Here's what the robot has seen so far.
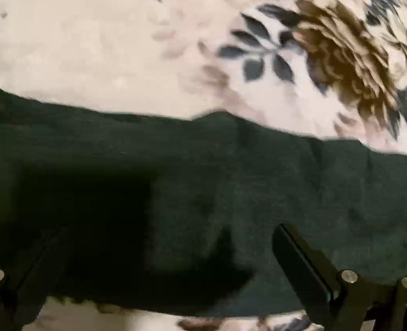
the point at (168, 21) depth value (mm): 253
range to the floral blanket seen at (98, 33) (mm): 236
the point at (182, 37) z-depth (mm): 254
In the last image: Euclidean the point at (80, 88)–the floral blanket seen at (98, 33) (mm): 75
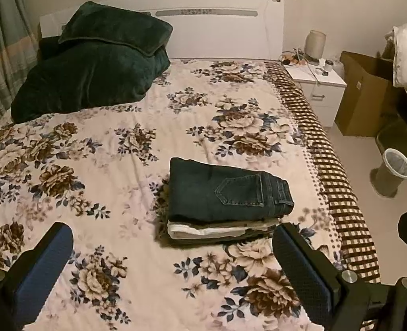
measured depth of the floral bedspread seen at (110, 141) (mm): 967
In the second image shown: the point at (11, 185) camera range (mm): 761
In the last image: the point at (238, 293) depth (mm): 578
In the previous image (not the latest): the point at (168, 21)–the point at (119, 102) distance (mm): 119
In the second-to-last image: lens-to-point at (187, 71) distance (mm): 250
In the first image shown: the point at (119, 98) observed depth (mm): 234
